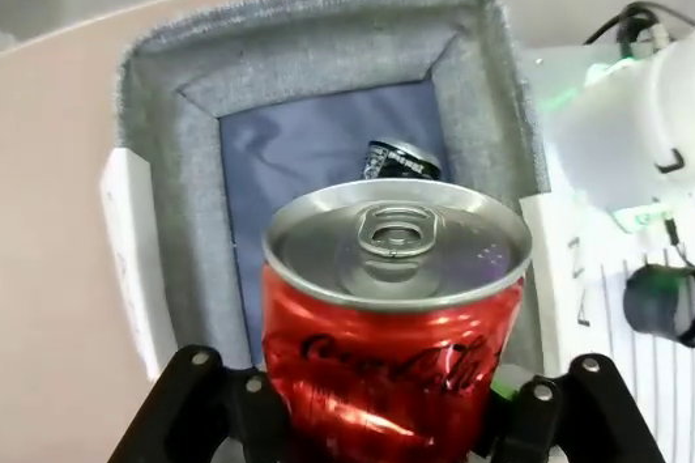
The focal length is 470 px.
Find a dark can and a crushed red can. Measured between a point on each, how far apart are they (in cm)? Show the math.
Dark can: at (391, 158), depth ≈ 32.5 cm
Crushed red can: at (395, 276), depth ≈ 9.6 cm
Offset in the image plane ≈ 5.6 cm
Depth offset = 32.5 − 9.6 = 22.9 cm
Total distance = √(offset in the image plane² + depth offset²) = √(5.6² + 22.9²) = 23.6 cm
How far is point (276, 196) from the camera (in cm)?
33.3
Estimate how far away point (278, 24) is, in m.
0.269
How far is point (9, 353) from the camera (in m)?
0.305
